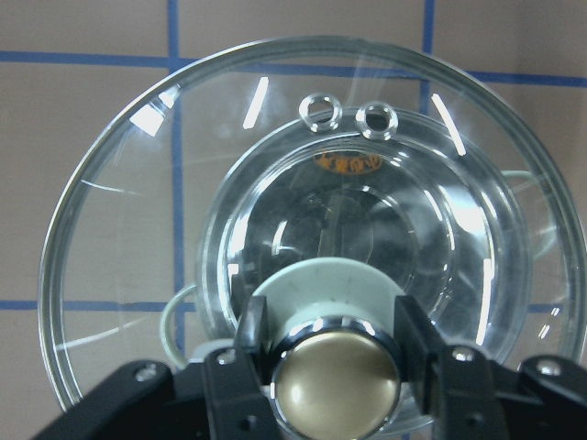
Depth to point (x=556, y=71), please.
0.438 meters.

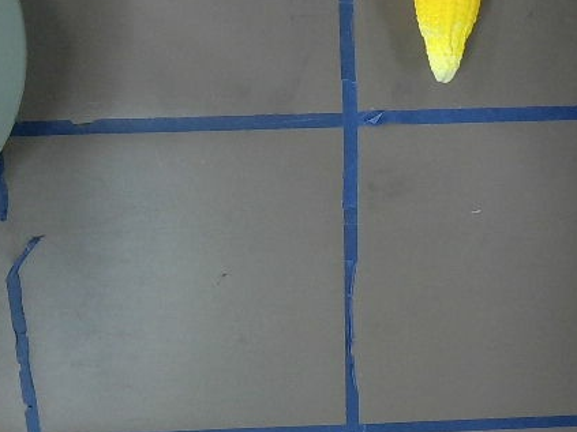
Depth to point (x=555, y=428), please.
0.479 meters.

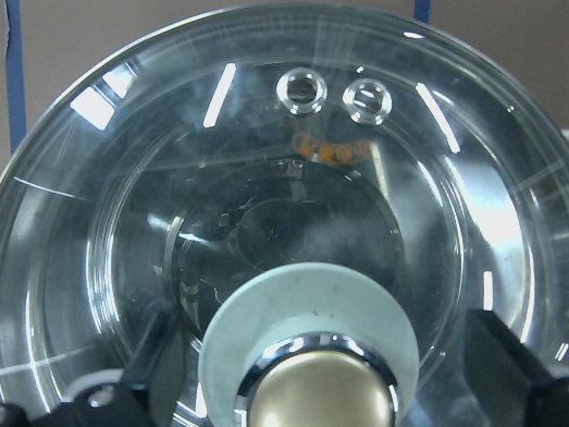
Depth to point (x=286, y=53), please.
0.186 meters.

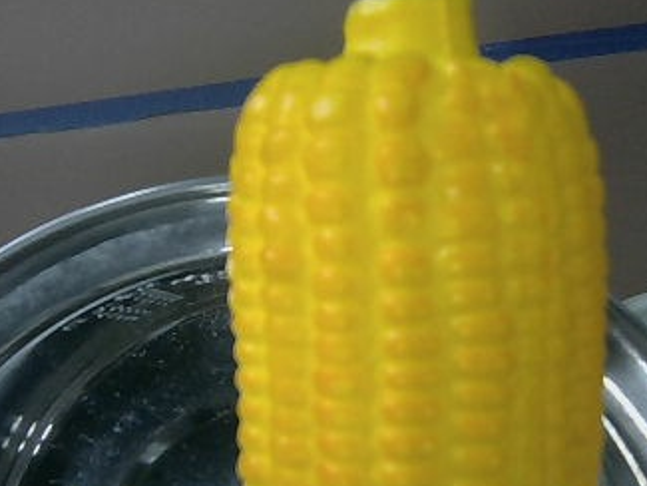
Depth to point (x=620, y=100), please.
0.345 meters.

